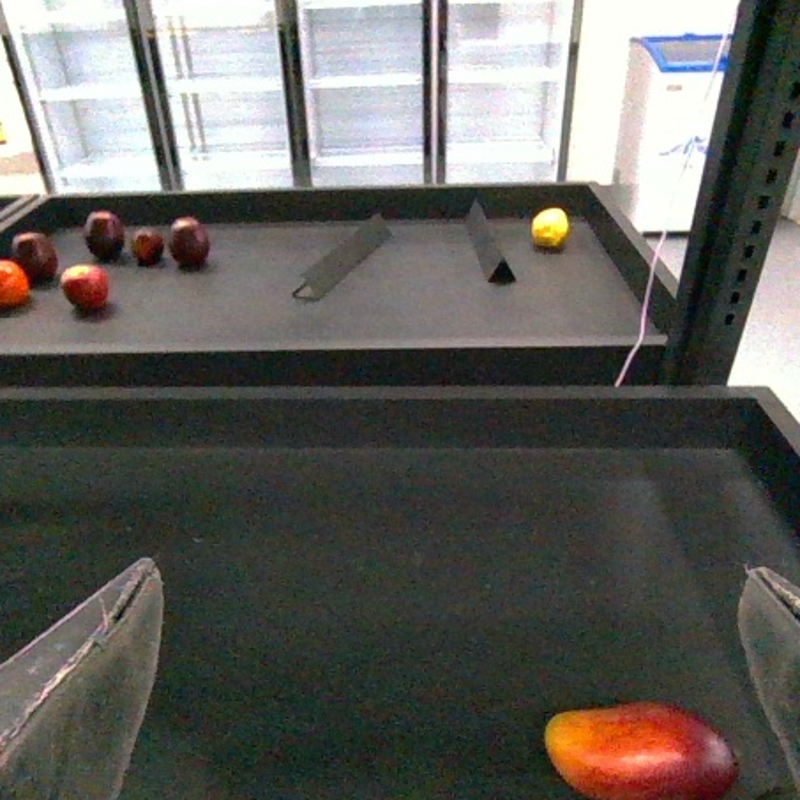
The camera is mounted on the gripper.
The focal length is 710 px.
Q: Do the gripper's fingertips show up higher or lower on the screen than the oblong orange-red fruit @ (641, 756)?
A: higher
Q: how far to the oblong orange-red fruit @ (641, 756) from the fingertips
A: around 431 mm
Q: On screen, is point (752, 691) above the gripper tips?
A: no
